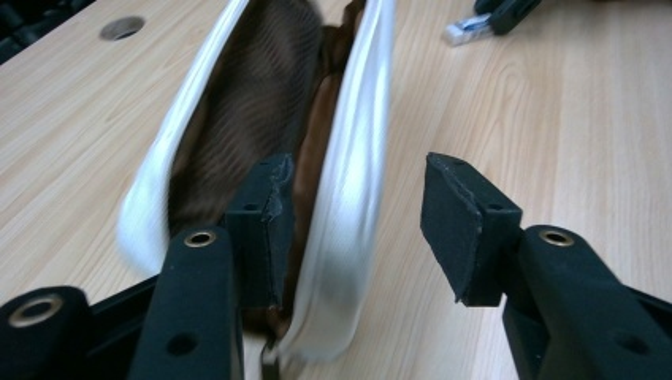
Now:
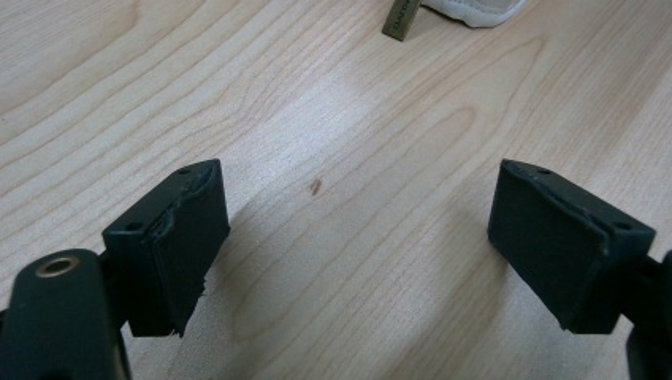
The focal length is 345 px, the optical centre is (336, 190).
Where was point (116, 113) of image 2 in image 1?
out of view
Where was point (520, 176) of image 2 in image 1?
on the gripper
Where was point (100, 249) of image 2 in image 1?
on the gripper
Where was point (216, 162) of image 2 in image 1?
on the gripper
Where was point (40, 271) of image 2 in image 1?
on the gripper
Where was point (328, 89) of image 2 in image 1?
out of view
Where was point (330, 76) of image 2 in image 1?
out of view
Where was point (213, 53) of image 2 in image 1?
out of view
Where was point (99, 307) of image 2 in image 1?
on the gripper
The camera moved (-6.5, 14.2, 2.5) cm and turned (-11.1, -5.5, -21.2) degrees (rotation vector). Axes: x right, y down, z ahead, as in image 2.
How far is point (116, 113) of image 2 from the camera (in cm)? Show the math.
Same point in image 1: out of view, so can't triangulate
Depth ≈ 12.0 cm
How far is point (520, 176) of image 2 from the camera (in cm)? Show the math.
Same point in image 1: it moves with the camera, so can't triangulate
Depth ≈ 7.8 cm
